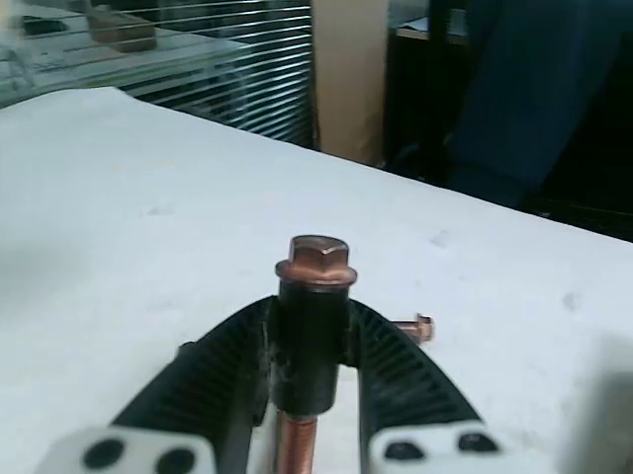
Question: How far back from the lens is the held bolt @ <316, 259>?
(a) 19.2 centimeters
(b) 10.8 centimeters
(c) 3.4 centimeters
(d) 6.0 centimeters
Answer: (b) 10.8 centimeters

Question: How far back from the lens is point <498, 240>?
(a) 17.6 centimeters
(b) 34.0 centimeters
Answer: (b) 34.0 centimeters

Question: How far back from the lens is the black sleeve @ <309, 346>?
(a) 6.5 centimeters
(b) 10.8 centimeters
Answer: (b) 10.8 centimeters

Question: How far back from the lens is point <308, 213>?
(a) 36.2 centimeters
(b) 16.6 centimeters
Answer: (a) 36.2 centimeters

Question: How far back from the lens is point <421, 243>?
(a) 147.4 centimeters
(b) 70.2 centimeters
(c) 15.9 centimeters
(d) 33.4 centimeters
Answer: (d) 33.4 centimeters

